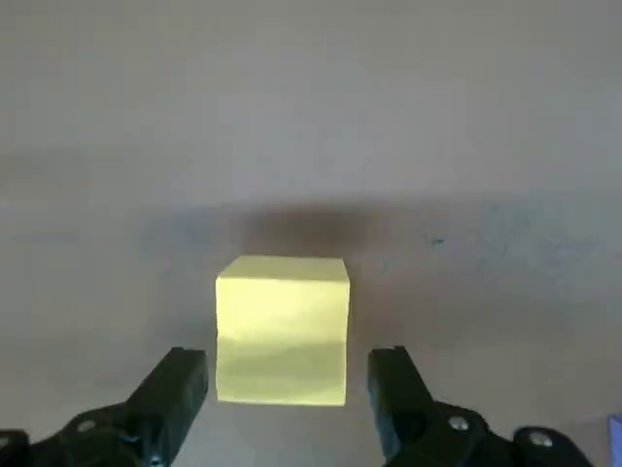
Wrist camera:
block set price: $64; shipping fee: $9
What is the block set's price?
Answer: The block set costs $64.
Estimate how far from the lens point (493, 294) is.
Answer: About 0.231 m.
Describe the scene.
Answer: A pale yellow block sits on a dull greyish surface between two black gripper fingers. The surface has some smudges and a blurry darker patch behind the block. A bit of something purple shows at the lower right edge.
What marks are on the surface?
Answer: Faint smudges and small dark specks
What's the distance from my viewpoint to point (176, 152)?
Answer: It's 0.222 m away.
Please report the distance between the lens and the small yellow cube @ (283, 330).
Answer: Its depth is about 0.171 m.
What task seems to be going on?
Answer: Picking up or placing a block
